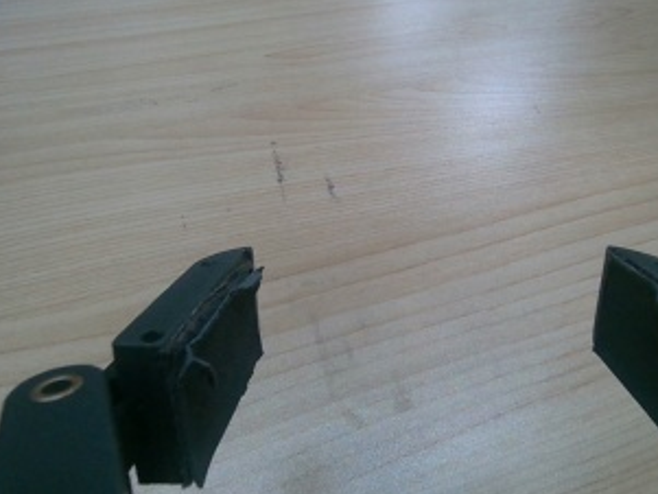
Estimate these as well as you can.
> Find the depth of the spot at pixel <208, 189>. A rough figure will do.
22 centimeters
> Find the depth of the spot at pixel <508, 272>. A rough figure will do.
18 centimeters
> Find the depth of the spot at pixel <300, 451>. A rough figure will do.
14 centimeters
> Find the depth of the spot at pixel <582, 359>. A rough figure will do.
15 centimeters
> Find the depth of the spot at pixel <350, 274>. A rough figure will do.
18 centimeters
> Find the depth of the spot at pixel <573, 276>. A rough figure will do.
18 centimeters
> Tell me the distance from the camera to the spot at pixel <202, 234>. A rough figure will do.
20 centimeters
